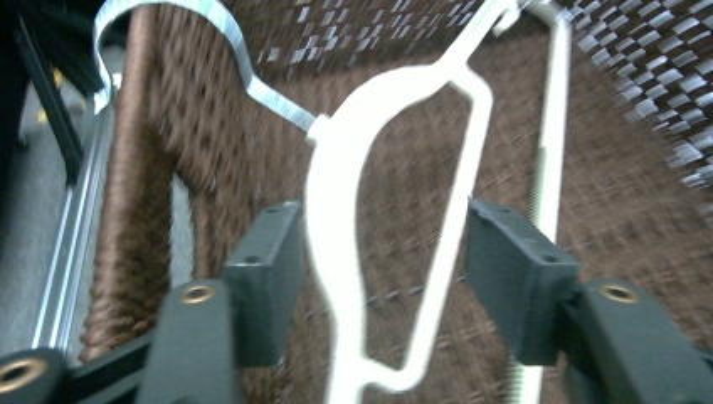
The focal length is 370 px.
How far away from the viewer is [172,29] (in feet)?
0.462

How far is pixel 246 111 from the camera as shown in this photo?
0.250 metres

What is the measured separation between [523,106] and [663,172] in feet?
0.285

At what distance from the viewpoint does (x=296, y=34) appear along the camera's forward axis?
0.250m

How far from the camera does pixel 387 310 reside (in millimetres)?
189

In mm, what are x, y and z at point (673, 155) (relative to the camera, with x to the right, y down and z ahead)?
(187, -27, 213)

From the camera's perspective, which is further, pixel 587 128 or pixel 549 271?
pixel 587 128

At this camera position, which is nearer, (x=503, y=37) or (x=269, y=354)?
(x=269, y=354)

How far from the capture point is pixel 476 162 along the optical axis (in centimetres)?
22.3

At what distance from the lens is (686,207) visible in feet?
0.653

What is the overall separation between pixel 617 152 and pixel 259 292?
23.5 centimetres

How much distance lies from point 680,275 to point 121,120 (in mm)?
252

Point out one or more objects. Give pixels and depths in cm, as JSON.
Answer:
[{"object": "basket", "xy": [401, 212], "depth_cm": 21.0}]

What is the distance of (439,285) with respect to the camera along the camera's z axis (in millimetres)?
187

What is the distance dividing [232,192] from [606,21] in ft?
0.845

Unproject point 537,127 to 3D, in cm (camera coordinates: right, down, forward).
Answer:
(11.5, -4.8, 23.3)

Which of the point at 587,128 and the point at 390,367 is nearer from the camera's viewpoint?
the point at 390,367

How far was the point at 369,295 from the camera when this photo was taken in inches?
7.50
